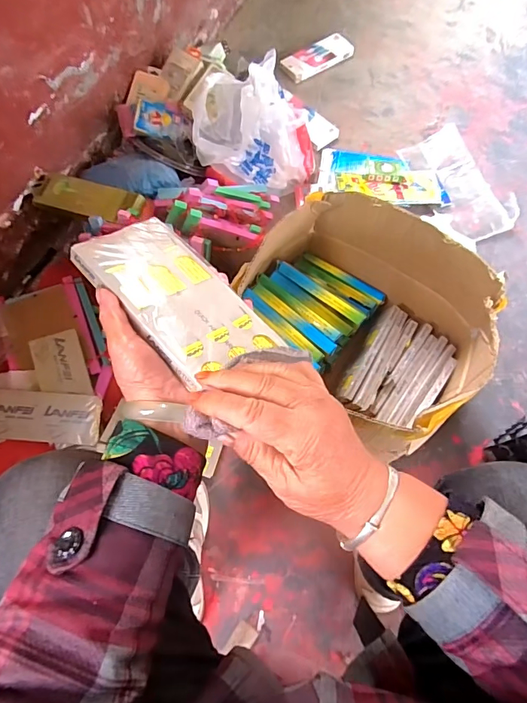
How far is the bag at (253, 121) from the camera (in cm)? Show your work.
Edges: (225, 72), (274, 193)
Real size ≈ 27.5 cm
Size in pixels = sqrt((274 - 225)^2 + (193 - 72)^2) = 131 px
Focal length ≈ 430 px
Depth = focal length * real size / size in pixels = 430 * 27.5 / 131 = 90.3 cm
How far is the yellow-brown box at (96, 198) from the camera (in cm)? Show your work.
Edges: (37, 187), (140, 212)
Real size ≈ 20.5 cm
Size in pixels = sqrt((140 - 37)^2 + (212 - 187)^2) = 106 px
Depth = focal length * real size / size in pixels = 430 * 20.5 / 106 = 83.2 cm
